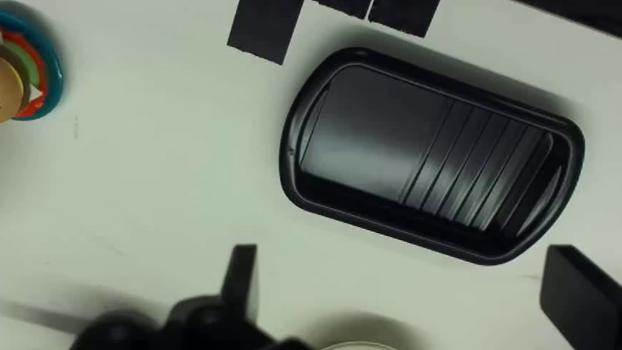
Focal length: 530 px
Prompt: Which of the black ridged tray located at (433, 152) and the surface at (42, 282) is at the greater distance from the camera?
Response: The surface at (42, 282)

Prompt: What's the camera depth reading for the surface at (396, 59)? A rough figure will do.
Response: 44 cm

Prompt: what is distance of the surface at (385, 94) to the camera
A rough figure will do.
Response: 46 cm

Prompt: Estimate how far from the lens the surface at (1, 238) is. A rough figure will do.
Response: 55 cm

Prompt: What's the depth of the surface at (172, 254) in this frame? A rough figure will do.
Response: 55 cm

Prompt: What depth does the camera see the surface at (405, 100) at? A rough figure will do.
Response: 46 cm

